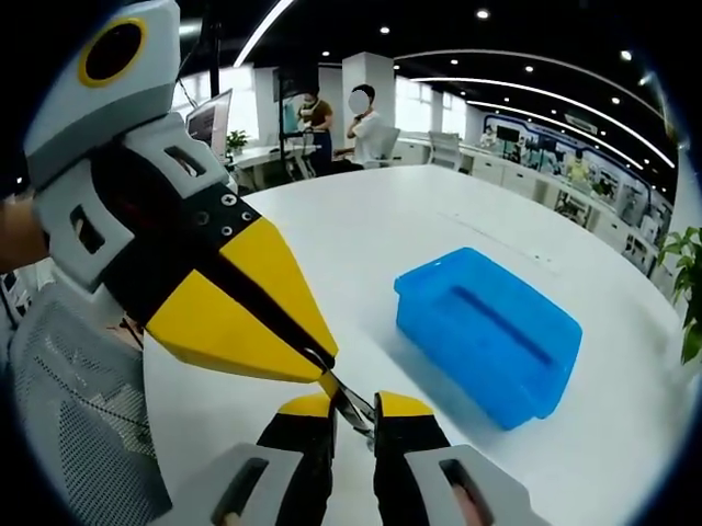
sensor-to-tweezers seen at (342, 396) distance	0.08 m
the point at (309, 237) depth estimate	0.37 m
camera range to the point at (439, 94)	3.78 m
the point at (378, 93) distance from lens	2.91 m
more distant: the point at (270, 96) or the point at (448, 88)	The point at (448, 88)
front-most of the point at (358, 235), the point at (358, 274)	The point at (358, 274)
